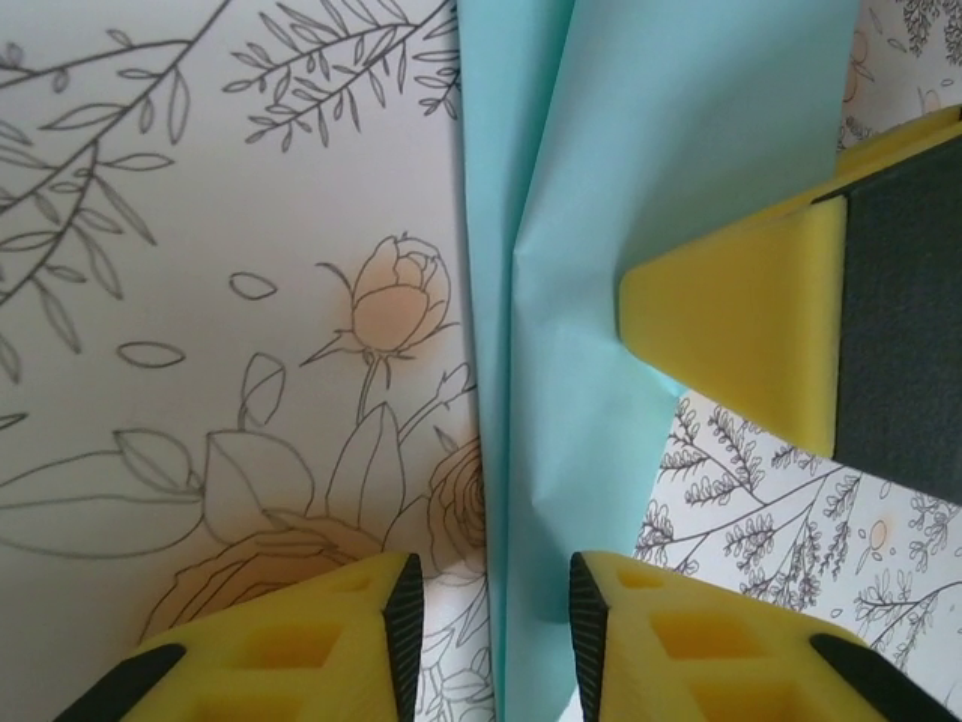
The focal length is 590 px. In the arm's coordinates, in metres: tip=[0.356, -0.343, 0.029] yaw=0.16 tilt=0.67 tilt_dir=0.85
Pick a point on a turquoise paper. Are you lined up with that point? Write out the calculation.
Turquoise paper: pixel (693, 113)
Where the gripper would land if lowered straight down: (467, 557)
Error right in the picture ≈ 0.030 m
Error up in the picture ≈ 0.074 m
Picture right, in the arm's axes = (cos(yaw), sin(yaw)) = (cos(0.16), sin(0.16)) = (0.987, 0.159)
Picture up, in the arm's axes = (-sin(yaw), cos(yaw)) = (-0.159, 0.987)
Move = error right × picture right + error up × picture up = 0.030 × (0.987, 0.159) + 0.074 × (-0.159, 0.987) = (0.018, 0.078) m
New position = tip + move = (0.356, -0.343) + (0.018, 0.078) = (0.374, -0.265) m
Distance to move = √(0.018² + 0.078²) = 0.080 m
Lined up (within 0.02 m)? 0.080 ≥ 0.02, so no
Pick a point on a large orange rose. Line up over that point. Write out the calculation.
Large orange rose: pixel (456, 504)
Where the gripper would land if lowered straight down: (467, 557)
Error right in the picture ≈ -0.002 m
Error up in the picture ≈ 0.011 m
Picture right, in the arm's axes = (cos(yaw), sin(yaw)) = (cos(0.16), sin(0.16)) = (0.987, 0.159)
Picture up, in the arm's axes = (-sin(yaw), cos(yaw)) = (-0.159, 0.987)
Move = error right × picture right + error up × picture up = -0.002 × (0.987, 0.159) + 0.011 × (-0.159, 0.987) = (-0.004, 0.011) m
New position = tip + move = (0.356, -0.343) + (-0.004, 0.011) = (0.352, -0.332) m
Distance to move = √((-0.004)² + 0.011²) = 0.012 m
Lined up to begin with (within 0.02 m)? 0.012 < 0.02, so yes
